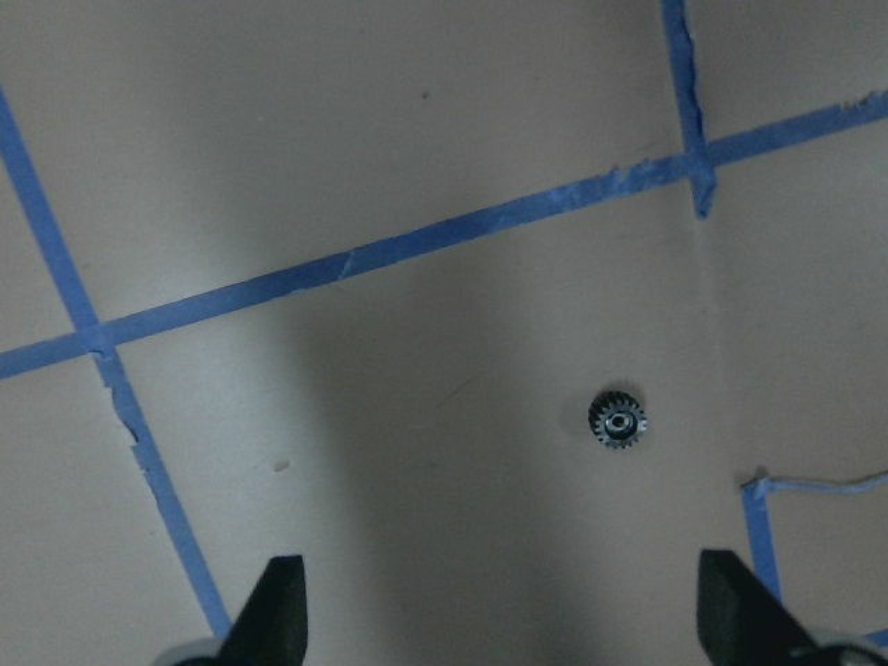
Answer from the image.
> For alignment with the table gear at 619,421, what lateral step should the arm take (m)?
Right by 0.06 m
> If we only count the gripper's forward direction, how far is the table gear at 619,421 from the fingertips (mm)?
Approx. 94 mm
